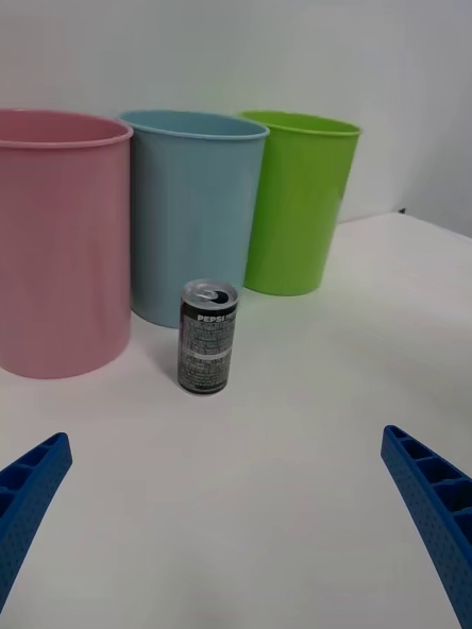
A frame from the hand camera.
[INFO] far object the spot at pixel column 245, row 391 vs the spot at pixel column 347, row 221: spot at pixel column 347, row 221
[INFO] camera-to-spot at pixel column 123, row 235 distance (cm): 40.0
[INFO] measured depth of the can at column 206, row 338 (cm): 37.4
